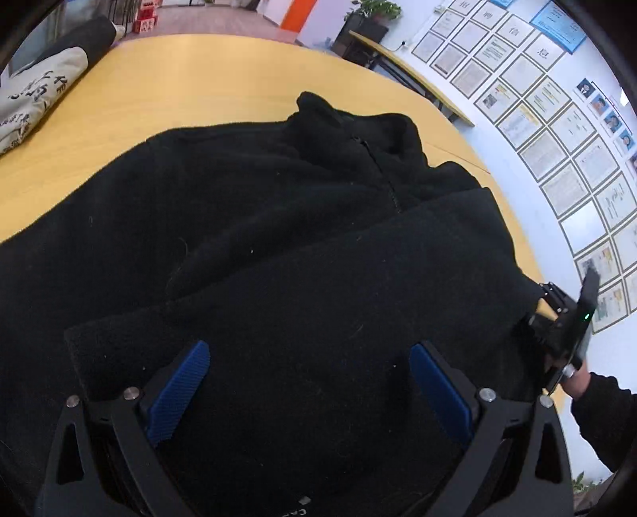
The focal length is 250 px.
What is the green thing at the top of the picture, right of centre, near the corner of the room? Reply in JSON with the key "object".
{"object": "potted plant"}
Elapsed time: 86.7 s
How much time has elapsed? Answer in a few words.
86.7 s
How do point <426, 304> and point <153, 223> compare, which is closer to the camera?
point <153, 223>
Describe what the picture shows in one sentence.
A black fleece garment lies partly folded on a light wooden table between blue-padded gripper fingers, with a second gripper held by a person on the right and framed papers covering the wall behind.
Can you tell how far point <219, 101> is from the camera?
237mm
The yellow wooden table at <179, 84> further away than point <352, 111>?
no
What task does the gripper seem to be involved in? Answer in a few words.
folding a garment
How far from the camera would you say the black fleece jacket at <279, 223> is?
155mm
